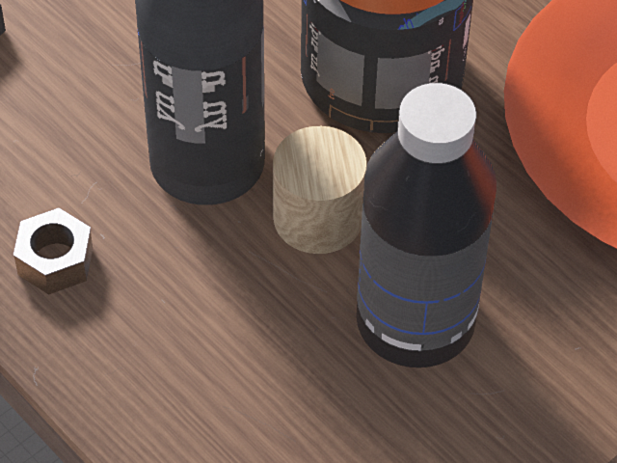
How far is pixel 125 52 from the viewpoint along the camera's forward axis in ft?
3.201

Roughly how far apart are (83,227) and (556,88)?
0.794 feet

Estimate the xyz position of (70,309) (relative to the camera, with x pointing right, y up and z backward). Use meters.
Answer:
(-0.108, -0.035, -0.888)

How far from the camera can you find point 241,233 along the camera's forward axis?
2.995ft

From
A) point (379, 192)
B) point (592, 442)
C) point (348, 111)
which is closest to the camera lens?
point (379, 192)

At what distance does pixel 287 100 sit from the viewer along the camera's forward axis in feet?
3.147

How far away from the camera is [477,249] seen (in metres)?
0.812

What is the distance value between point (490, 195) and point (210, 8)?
0.142 meters

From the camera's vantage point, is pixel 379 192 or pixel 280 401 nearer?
pixel 379 192

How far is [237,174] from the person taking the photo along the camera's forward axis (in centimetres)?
91.0

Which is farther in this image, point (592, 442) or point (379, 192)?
point (592, 442)

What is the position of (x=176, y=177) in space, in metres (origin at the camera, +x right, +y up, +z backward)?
(-0.061, 0.025, -0.909)

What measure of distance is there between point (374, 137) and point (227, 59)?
0.130m

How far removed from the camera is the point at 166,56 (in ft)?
2.753

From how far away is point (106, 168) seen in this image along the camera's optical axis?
93.4 cm

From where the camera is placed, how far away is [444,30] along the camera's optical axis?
892 millimetres

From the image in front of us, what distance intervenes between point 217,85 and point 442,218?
129 mm
